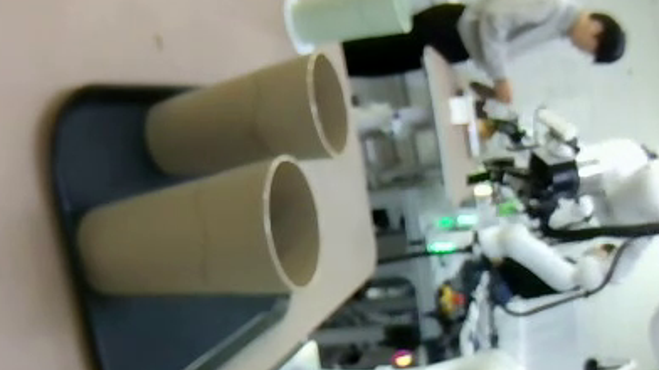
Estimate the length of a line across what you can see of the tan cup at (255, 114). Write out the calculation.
True size ≈ 16.9 cm
Edges: (147, 130), (345, 102)
Size in pixels = √((345 − 147)² + (130 − 102)²) = 200 px
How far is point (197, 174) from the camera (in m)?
0.519
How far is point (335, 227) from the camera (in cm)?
92.0
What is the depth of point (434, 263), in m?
2.211
